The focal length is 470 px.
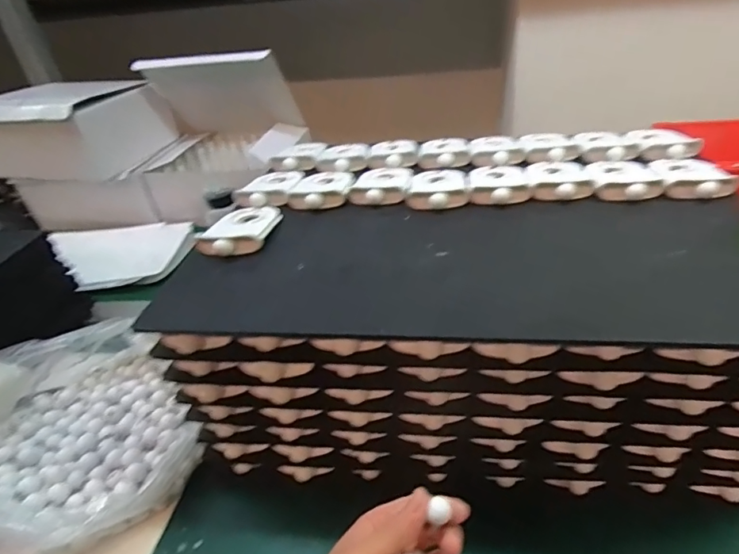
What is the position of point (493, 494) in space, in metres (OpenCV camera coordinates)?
(0.110, 0.190, 0.419)

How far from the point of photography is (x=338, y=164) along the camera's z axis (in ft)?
1.742

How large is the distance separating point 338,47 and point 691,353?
5.366ft

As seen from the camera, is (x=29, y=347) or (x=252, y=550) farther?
(x=29, y=347)

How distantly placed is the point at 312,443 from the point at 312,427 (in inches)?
0.64

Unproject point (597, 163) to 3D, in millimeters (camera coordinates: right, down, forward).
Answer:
(239, -119, 474)

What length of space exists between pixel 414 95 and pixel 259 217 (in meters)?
1.508

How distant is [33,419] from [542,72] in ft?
4.092

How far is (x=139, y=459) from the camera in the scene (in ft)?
1.473

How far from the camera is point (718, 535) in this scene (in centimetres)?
36.3

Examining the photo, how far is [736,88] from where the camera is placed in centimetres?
112.6

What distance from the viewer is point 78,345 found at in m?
0.525

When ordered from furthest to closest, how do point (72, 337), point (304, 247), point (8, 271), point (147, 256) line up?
point (147, 256), point (8, 271), point (72, 337), point (304, 247)

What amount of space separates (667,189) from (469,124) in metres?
1.540

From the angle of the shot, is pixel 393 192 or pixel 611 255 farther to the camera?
pixel 393 192

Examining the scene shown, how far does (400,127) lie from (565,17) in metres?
0.824

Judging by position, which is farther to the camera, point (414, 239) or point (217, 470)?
point (217, 470)

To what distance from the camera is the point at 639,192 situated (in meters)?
0.406

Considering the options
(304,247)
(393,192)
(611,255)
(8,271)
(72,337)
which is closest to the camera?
(611,255)

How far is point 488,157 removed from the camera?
1.656ft

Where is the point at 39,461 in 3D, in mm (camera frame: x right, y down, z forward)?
(-287, 161, 449)

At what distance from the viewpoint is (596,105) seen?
4.066 ft

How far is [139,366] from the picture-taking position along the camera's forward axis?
54.4cm
